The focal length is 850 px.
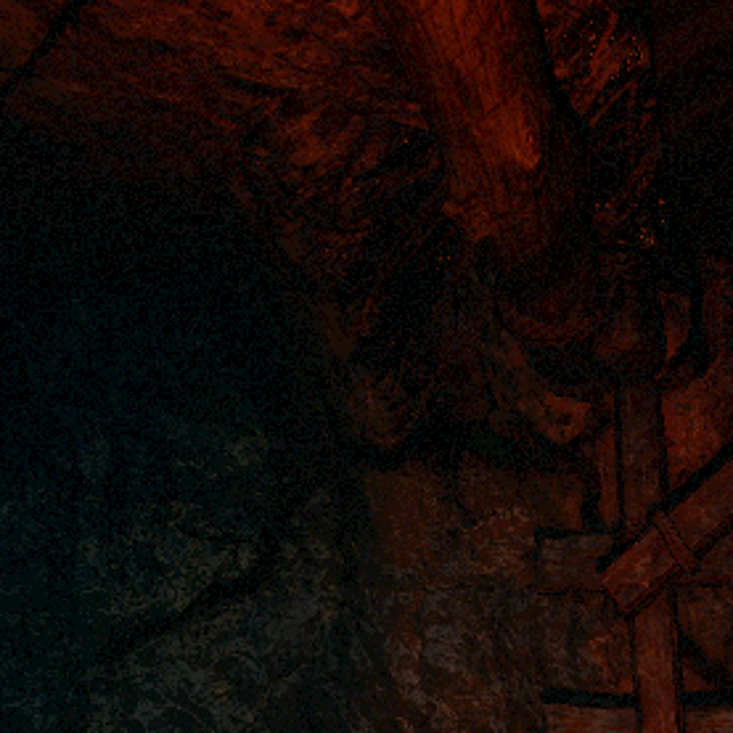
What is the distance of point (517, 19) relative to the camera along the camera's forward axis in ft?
6.95

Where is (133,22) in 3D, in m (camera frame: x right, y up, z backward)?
(-0.77, 1.18, -3.19)

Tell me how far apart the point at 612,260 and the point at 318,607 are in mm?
2313

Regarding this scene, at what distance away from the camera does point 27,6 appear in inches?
127

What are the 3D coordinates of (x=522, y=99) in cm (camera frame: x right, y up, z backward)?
(43, 71, -227)

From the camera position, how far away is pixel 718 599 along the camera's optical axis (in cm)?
339

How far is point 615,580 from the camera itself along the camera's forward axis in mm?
3017

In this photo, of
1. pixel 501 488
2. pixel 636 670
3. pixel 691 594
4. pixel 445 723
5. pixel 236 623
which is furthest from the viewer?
pixel 236 623

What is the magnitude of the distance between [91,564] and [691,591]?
126 inches

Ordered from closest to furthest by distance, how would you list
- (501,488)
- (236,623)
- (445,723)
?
(445,723)
(501,488)
(236,623)

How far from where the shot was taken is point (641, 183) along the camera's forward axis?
3.31 meters

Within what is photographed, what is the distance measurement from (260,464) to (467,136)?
280 cm

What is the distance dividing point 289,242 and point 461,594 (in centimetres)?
179

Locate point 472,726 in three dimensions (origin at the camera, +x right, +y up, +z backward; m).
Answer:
(0.49, -1.63, -3.69)

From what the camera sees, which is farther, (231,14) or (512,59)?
(231,14)

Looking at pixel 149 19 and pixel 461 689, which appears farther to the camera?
pixel 461 689

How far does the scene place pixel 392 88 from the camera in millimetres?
3369

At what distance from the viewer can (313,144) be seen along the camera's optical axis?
11.4 ft

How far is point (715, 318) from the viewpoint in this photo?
3.42 m

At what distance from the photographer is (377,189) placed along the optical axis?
3641 millimetres

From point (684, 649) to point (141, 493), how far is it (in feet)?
9.99

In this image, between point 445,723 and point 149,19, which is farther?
point 445,723

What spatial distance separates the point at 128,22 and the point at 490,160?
1.51 metres
